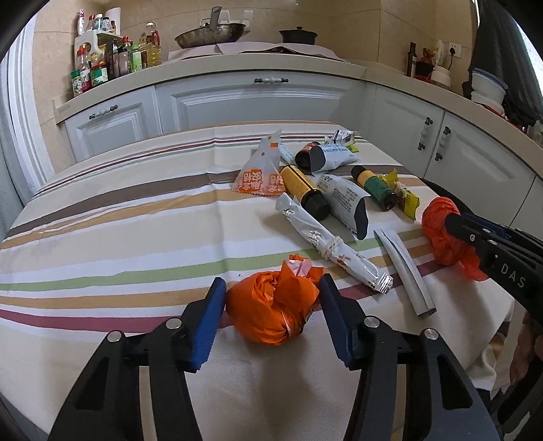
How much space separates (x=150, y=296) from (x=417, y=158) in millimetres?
790

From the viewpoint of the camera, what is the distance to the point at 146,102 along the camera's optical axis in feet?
1.770

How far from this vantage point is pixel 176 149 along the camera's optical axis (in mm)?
325

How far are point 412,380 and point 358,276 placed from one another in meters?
0.095

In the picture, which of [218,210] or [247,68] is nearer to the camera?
[218,210]

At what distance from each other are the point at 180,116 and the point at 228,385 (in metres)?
0.761

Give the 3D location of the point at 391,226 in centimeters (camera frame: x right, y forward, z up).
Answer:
(11.8, 18.7, -0.5)

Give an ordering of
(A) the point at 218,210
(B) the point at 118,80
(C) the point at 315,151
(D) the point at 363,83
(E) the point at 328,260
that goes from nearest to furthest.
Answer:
1. (E) the point at 328,260
2. (A) the point at 218,210
3. (C) the point at 315,151
4. (B) the point at 118,80
5. (D) the point at 363,83

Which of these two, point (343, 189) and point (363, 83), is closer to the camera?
point (343, 189)

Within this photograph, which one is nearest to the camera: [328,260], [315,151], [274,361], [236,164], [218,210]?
[274,361]

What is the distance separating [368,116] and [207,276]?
0.910m

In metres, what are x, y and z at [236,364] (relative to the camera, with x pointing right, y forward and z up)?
(-0.020, 0.098, -0.080)

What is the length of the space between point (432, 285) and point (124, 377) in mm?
205

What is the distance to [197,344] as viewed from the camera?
0.068 m

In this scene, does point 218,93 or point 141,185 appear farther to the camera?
point 218,93

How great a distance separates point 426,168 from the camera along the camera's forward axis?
0.554 metres

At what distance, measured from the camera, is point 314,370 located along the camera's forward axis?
96mm

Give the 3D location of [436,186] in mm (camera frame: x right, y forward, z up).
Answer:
(406, 406, 87)

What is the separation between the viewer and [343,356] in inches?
2.61

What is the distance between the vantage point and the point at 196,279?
14.2cm

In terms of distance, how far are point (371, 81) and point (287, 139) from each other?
0.644m

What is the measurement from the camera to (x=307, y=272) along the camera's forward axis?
116mm

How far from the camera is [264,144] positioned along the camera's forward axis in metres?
0.217
